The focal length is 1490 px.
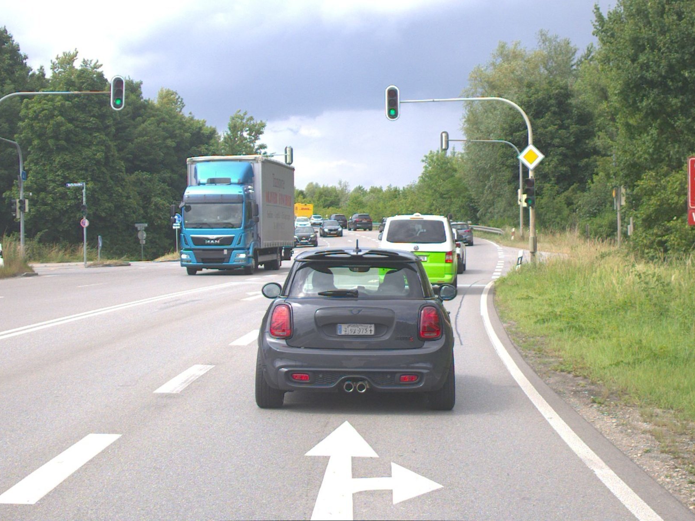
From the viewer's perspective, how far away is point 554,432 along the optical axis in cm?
1182

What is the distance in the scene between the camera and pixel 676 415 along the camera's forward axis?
12.9 metres

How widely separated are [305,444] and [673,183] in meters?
32.0

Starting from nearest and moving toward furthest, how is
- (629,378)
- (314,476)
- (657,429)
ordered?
(314,476), (657,429), (629,378)

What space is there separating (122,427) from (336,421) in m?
1.81

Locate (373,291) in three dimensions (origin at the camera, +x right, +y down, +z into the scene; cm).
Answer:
(25, 29, 1431)

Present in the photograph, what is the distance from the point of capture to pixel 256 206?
5052cm

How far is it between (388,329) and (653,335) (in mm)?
7834

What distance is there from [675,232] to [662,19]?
5.91 m

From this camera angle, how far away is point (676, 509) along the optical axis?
27.8ft

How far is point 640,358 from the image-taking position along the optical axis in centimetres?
1690

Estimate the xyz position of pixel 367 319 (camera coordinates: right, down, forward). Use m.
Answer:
(0.16, 0.48, 12.18)

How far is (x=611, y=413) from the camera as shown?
1301 cm

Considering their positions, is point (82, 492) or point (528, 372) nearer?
point (82, 492)

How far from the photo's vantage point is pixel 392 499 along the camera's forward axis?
28.5ft

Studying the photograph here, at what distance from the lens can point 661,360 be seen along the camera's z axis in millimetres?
16295

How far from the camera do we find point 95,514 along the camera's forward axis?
8131mm

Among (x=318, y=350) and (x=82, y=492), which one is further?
(x=318, y=350)

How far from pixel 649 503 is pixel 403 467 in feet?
6.11

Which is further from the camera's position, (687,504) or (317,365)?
(317,365)

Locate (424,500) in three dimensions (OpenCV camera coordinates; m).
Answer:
(0.45, 1.39, 8.70)

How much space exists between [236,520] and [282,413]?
4353 mm

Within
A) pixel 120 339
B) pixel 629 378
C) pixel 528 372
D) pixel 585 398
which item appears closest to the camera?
pixel 585 398
